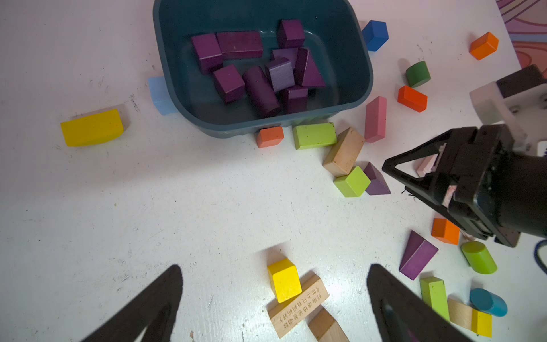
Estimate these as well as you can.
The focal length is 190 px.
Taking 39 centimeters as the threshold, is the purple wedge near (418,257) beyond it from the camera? no
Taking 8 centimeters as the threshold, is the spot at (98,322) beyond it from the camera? yes
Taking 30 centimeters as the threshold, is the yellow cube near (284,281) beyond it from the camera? no
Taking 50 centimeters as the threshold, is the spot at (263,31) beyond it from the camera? no
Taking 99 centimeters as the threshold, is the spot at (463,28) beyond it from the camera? no
